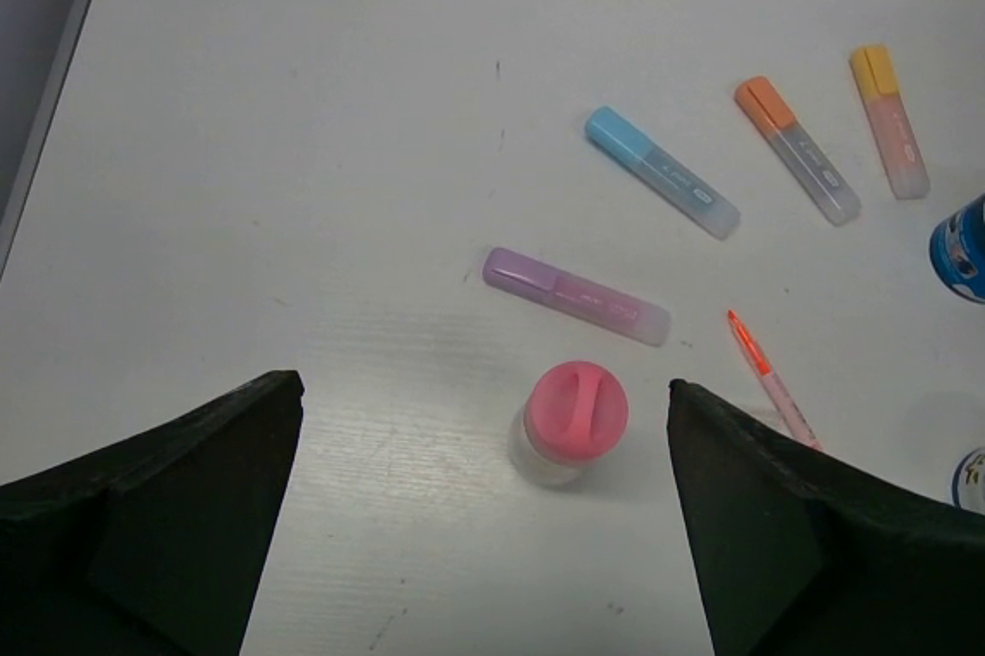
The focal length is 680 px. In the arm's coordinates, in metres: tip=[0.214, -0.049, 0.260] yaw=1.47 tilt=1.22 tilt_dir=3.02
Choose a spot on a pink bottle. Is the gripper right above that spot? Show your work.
Pink bottle: at (576, 415)
Spot straight below the gripper: (473, 490)
Gap right in the image ≈ 0.039 m
Gap up in the image ≈ 0.019 m
Image right, in the arm's axes = (cos(yaw), sin(yaw)) = (cos(1.47), sin(1.47)) = (0.101, 0.995)
Image up, in the arm's axes = (-sin(yaw), cos(yaw)) = (-0.995, 0.101)
Move = gap right × image right + gap up × image up = 0.039 × (0.101, 0.995) + 0.019 × (-0.995, 0.101) = (-0.015, 0.041) m
New position = tip + move = (0.214, -0.049) + (-0.015, 0.041) = (0.199, -0.008) m
Distance to move = √((-0.015)² + 0.041²) = 0.044 m
Lined up (within 0.02 m)? 0.044 ≥ 0.02, so no
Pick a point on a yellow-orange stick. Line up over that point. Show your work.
Yellow-orange stick: at (887, 119)
Spot straight below the gripper: (473, 490)
Gap right in the image ≈ 0.276 m
Gap up in the image ≈ 0.249 m
Image right, in the arm's axes = (cos(yaw), sin(yaw)) = (cos(1.47), sin(1.47)) = (0.101, 0.995)
Image up, in the arm's axes = (-sin(yaw), cos(yaw)) = (-0.995, 0.101)
Move = gap right × image right + gap up × image up = 0.276 × (0.101, 0.995) + 0.249 × (-0.995, 0.101) = (-0.220, 0.300) m
New position = tip + move = (0.214, -0.049) + (-0.220, 0.300) = (-0.006, 0.251) m
Distance to move = √((-0.220)² + 0.300²) = 0.372 m
Lined up already (within 0.02 m)? 0.372 ≥ 0.02, so no
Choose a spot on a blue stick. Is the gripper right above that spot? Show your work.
Blue stick: at (662, 171)
Spot straight below the gripper: (473, 490)
Gap right in the image ≈ 0.116 m
Gap up in the image ≈ 0.202 m
Image right, in the arm's axes = (cos(yaw), sin(yaw)) = (cos(1.47), sin(1.47)) = (0.101, 0.995)
Image up, in the arm's axes = (-sin(yaw), cos(yaw)) = (-0.995, 0.101)
Move = gap right × image right + gap up × image up = 0.116 × (0.101, 0.995) + 0.202 × (-0.995, 0.101) = (-0.189, 0.136) m
New position = tip + move = (0.214, -0.049) + (-0.189, 0.136) = (0.025, 0.087) m
Distance to move = √((-0.189)² + 0.136²) = 0.233 m
Lined up (within 0.02 m)? 0.233 ≥ 0.02, so no
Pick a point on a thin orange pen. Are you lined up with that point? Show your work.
Thin orange pen: at (770, 384)
Spot straight below the gripper: (473, 490)
Gap right in the image ≈ 0.178 m
Gap up in the image ≈ 0.063 m
Image right, in the arm's axes = (cos(yaw), sin(yaw)) = (cos(1.47), sin(1.47)) = (0.101, 0.995)
Image up, in the arm's axes = (-sin(yaw), cos(yaw)) = (-0.995, 0.101)
Move = gap right × image right + gap up × image up = 0.178 × (0.101, 0.995) + 0.063 × (-0.995, 0.101) = (-0.045, 0.183) m
New position = tip + move = (0.214, -0.049) + (-0.045, 0.183) = (0.169, 0.134) m
Distance to move = √((-0.045)² + 0.183²) = 0.188 m
Lined up (within 0.02 m)? 0.188 ≥ 0.02, so no
